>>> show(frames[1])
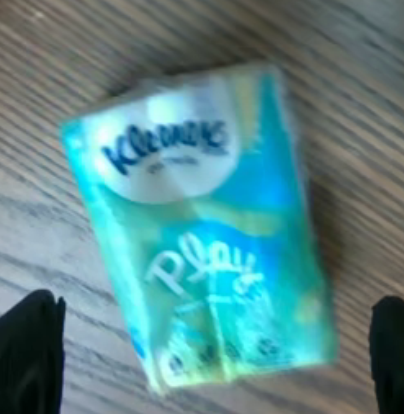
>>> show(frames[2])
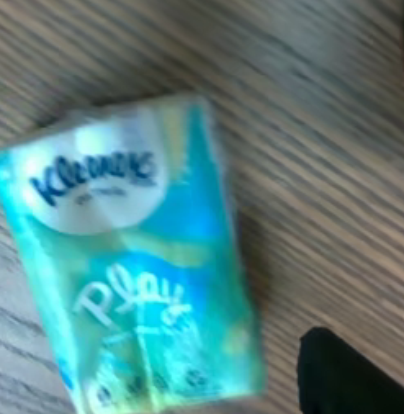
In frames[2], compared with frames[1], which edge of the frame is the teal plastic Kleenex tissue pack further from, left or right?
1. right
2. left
1

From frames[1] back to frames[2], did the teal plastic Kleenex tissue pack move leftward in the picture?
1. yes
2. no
1

